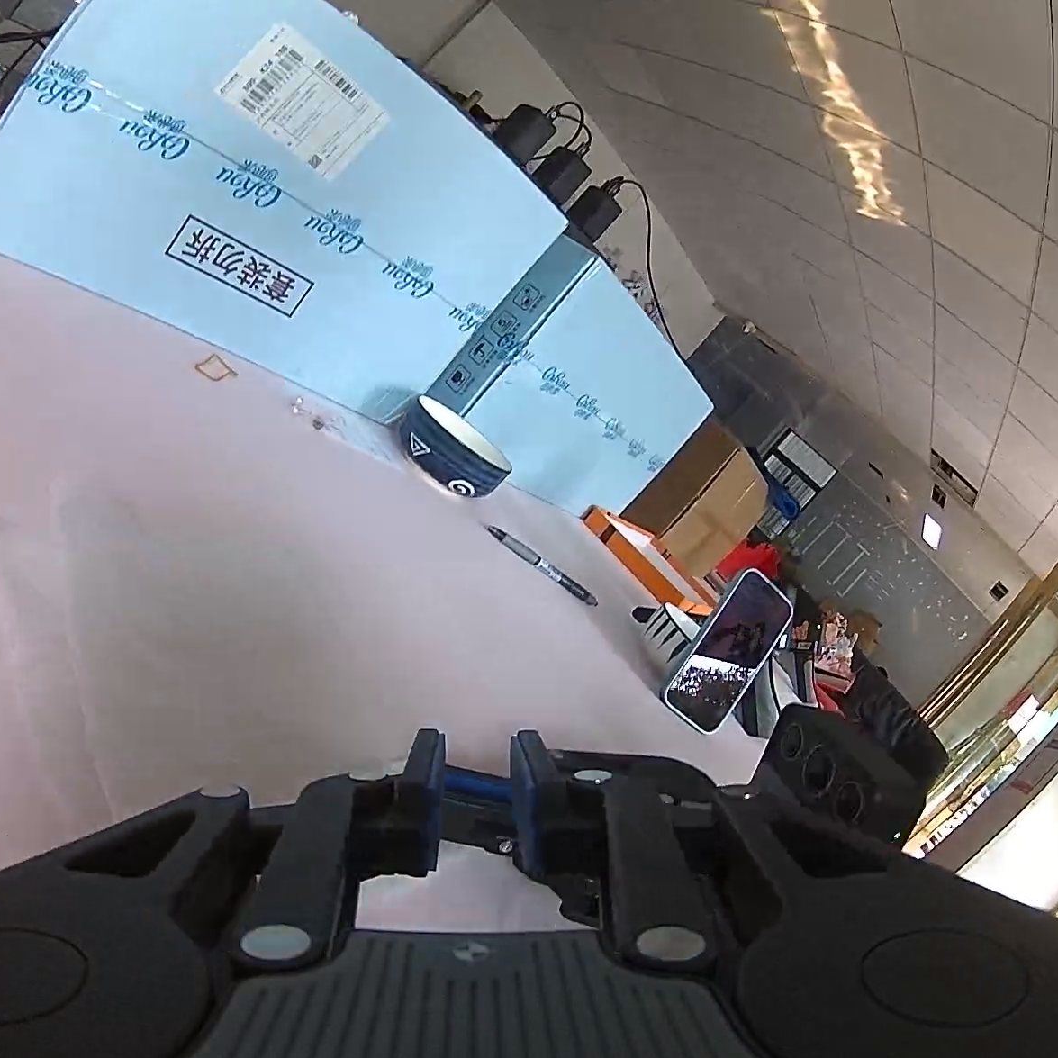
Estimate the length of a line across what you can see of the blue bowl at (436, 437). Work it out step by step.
Real size: about 10.6 cm
Edge pixels: (406, 412), (494, 487)
Size in the image = sqrt((494 - 406)^2 + (487 - 412)^2) = 116 px
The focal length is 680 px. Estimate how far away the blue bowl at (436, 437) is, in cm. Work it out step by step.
Depth = focal length * real size / size in the image = 680 * 10.6 / 116 = 62.1 cm
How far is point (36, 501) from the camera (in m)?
0.23
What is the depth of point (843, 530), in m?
5.75
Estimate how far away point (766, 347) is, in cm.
594.8
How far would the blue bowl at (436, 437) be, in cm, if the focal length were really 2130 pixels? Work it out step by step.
Depth = focal length * real size / size in the image = 2130 * 10.6 / 116 = 194.6 cm
